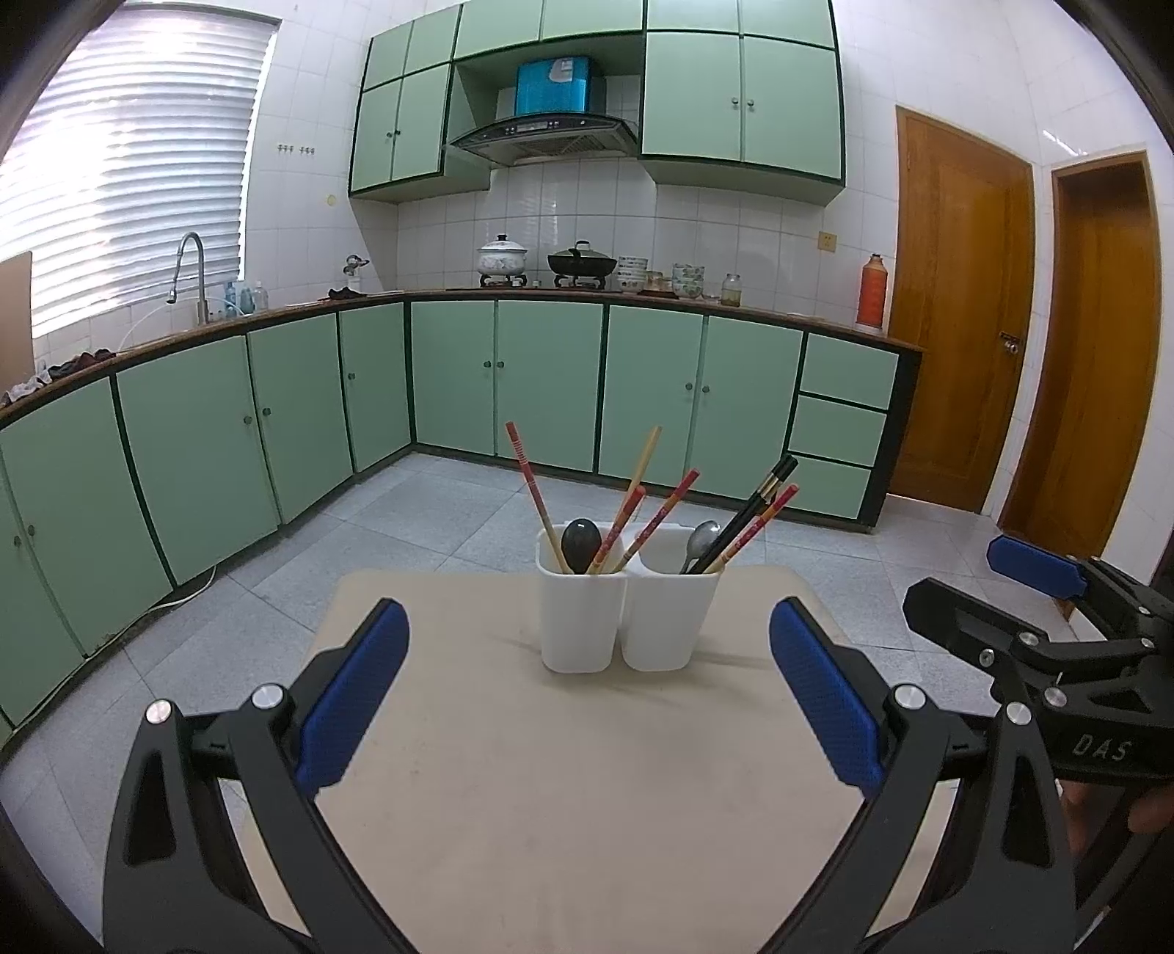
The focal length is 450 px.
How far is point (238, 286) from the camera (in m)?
1.355
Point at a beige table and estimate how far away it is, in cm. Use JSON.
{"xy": [557, 792], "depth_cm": 27.6}
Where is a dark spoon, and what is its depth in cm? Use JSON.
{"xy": [579, 543], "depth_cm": 38.7}
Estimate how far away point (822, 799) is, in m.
0.255
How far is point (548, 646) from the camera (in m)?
0.379
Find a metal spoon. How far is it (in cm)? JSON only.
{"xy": [701, 540], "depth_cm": 38.8}
